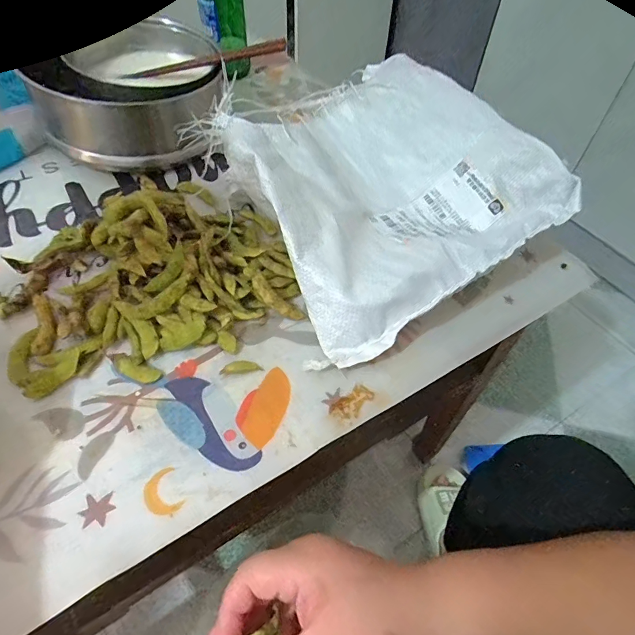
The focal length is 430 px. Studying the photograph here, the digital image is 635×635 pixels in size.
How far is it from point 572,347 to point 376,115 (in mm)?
800

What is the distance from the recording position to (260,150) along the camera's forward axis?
40.1 cm

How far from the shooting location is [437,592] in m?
0.235

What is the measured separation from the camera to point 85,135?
493mm

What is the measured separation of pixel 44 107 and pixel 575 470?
0.662 m

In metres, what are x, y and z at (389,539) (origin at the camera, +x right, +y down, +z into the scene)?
(0.127, 0.389, 0.755)

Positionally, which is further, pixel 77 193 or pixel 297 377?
pixel 77 193

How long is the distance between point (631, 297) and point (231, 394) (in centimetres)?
113.7

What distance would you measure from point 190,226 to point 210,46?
31.3cm

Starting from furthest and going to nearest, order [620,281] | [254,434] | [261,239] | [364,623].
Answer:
[620,281] > [261,239] > [254,434] > [364,623]

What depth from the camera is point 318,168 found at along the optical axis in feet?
1.421

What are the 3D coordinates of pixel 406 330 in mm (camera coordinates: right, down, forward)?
(79, 12, 383)

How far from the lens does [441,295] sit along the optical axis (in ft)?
1.174

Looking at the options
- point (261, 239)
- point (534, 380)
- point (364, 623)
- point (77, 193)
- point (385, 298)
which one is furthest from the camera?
point (534, 380)

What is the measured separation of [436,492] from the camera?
748 millimetres

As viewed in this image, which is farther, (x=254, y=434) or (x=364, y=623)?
(x=254, y=434)

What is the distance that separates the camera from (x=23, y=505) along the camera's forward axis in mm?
283

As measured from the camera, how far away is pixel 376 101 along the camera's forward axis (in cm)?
49.8

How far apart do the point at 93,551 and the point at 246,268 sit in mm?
236

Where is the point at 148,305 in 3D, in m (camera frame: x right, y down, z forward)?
(-0.142, -0.010, 0.361)

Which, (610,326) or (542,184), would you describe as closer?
(542,184)

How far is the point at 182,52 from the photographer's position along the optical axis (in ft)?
1.856
